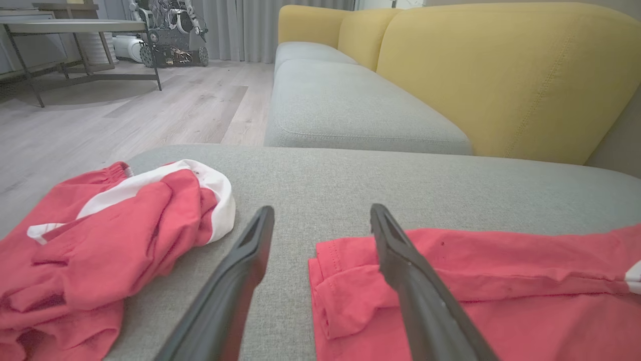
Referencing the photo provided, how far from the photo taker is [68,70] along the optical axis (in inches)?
80.61

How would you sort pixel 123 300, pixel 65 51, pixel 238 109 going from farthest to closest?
pixel 65 51
pixel 238 109
pixel 123 300

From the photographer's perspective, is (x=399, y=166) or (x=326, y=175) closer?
(x=326, y=175)

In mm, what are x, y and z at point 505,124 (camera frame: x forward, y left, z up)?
(629, -483, 176)

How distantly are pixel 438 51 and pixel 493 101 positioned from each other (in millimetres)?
369

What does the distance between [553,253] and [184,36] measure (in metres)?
3.503

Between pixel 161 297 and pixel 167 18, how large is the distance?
11.558 feet

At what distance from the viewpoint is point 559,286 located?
7.88 inches

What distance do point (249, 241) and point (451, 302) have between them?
0.212ft

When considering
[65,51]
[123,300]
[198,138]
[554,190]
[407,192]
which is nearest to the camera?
[123,300]

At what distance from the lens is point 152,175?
8.81 inches

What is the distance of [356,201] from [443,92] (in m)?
0.773

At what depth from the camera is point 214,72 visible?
8.376 ft

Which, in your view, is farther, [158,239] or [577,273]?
[577,273]

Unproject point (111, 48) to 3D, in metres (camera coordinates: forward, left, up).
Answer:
(2.468, 2.226, 1.521)

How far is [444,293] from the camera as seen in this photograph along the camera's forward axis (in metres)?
0.064

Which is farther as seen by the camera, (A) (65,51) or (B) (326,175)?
(A) (65,51)

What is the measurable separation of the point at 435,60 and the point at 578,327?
3.211 feet

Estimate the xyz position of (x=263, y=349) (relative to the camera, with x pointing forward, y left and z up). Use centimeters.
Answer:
(16.3, 3.9, -10.7)

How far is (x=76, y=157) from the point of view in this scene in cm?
100.6

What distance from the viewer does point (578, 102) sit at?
544 mm

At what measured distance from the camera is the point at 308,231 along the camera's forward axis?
0.250m

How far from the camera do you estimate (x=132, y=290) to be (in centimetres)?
15.4
